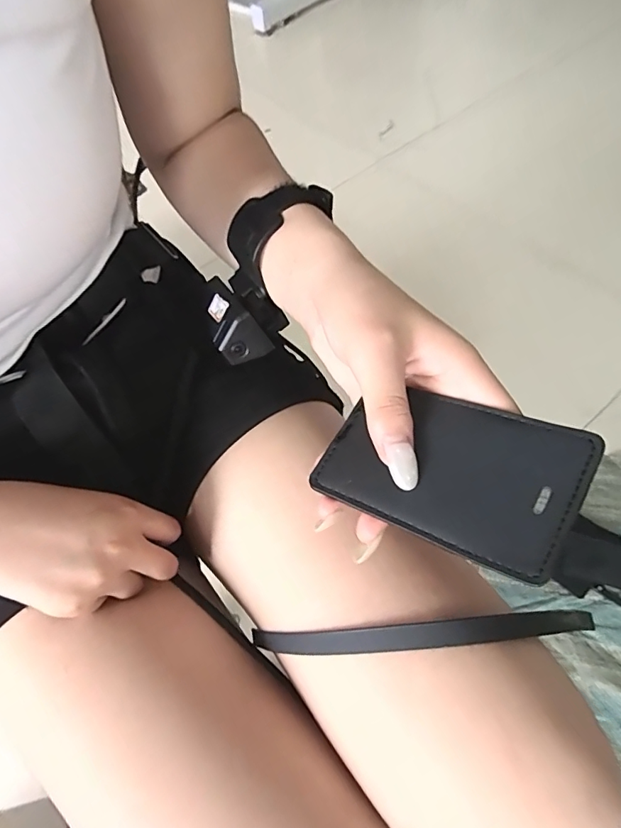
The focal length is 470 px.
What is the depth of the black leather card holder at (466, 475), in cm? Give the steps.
Edge pixels: (348, 418), (577, 516)
Actual size ≈ 9.9 cm
Size in the image = sqrt((577 - 348)^2 + (516 - 418)^2) = 249 px
Depth = focal length * actual size / size in the image = 470 * 9.9 / 249 = 18.7 cm
